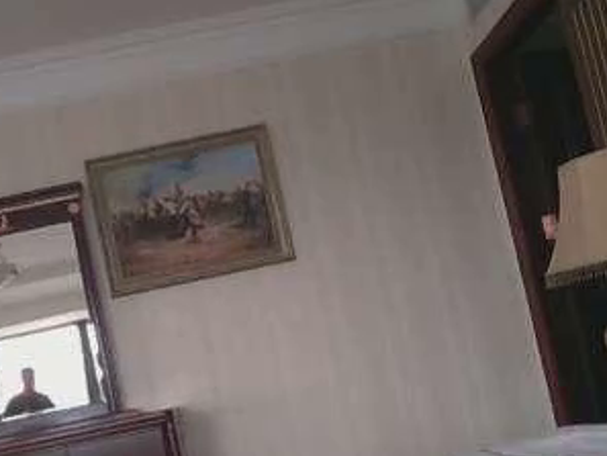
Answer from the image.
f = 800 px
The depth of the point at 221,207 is 347.3 cm.
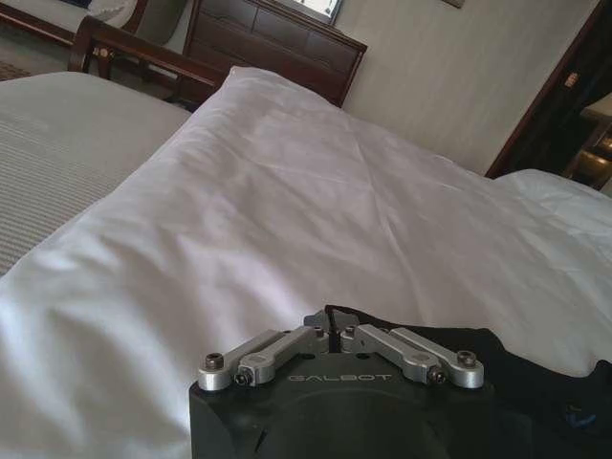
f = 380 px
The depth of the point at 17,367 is 17.6 cm.
